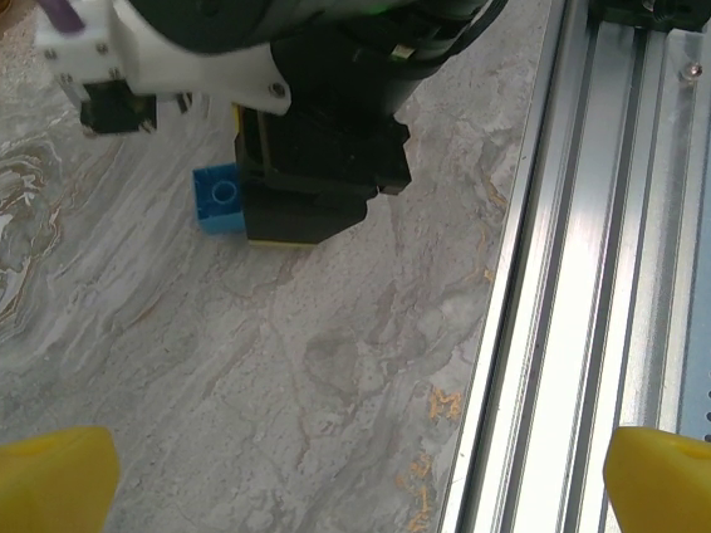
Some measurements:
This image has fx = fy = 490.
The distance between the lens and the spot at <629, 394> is 25.2 centimeters.
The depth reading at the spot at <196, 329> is 27.0 centimeters.
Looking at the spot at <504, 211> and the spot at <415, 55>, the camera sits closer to the spot at <415, 55>.
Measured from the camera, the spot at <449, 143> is 29.5 centimeters away.
